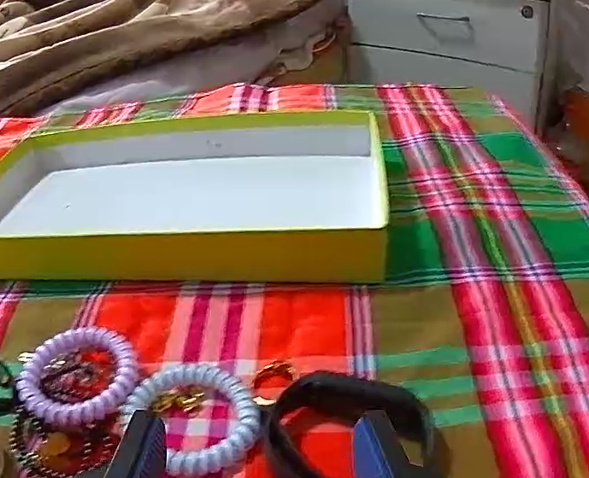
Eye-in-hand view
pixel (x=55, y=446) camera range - 0.181m
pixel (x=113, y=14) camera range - 1.094m
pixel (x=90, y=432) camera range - 0.188m
